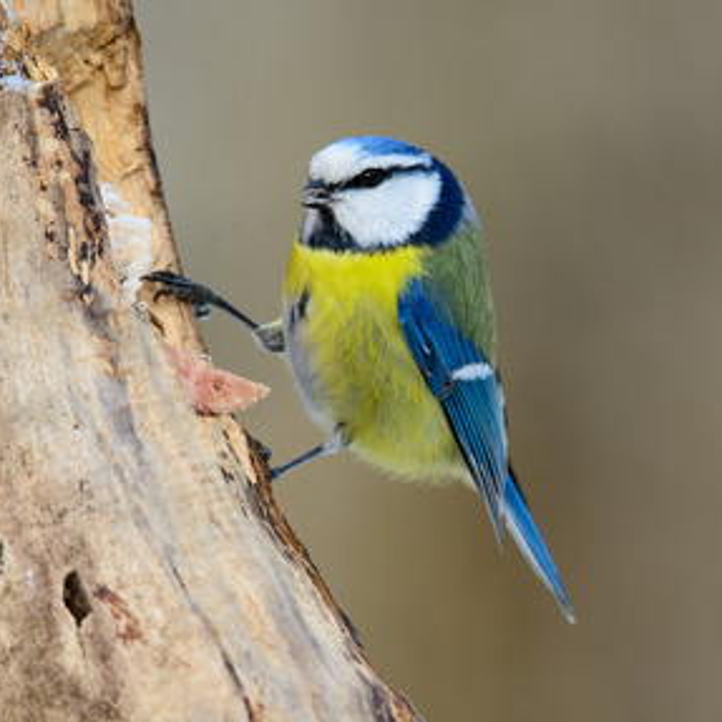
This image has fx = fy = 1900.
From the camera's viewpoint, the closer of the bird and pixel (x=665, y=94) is the bird.
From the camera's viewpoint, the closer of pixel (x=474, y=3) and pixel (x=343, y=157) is pixel (x=343, y=157).
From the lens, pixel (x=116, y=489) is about 27.9 cm away.
